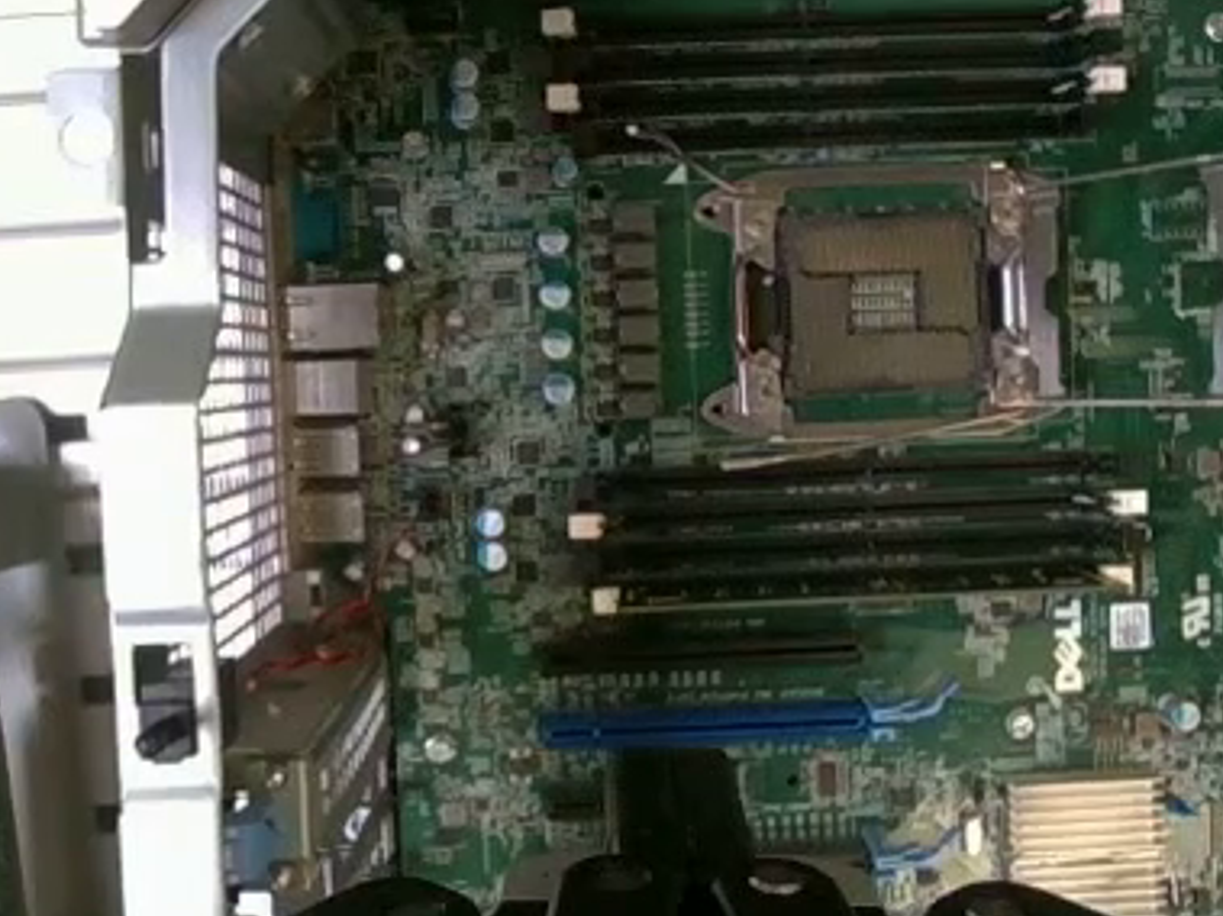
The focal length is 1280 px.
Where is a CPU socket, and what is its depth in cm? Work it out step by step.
Pixel: (885, 282)
Edge pixels: (734, 305), (1041, 298)
Size in the image = √((1041 − 734)² + (305 − 298)²) = 307 px
Real size ≈ 8.4 cm
Depth = focal length × real size ÷ size in the image = 1280 × 8.4 ÷ 307 = 35.0 cm
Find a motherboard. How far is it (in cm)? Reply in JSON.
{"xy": [843, 385], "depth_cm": 35.3}
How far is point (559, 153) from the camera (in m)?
0.354
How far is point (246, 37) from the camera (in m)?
0.230
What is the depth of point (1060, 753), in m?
0.357
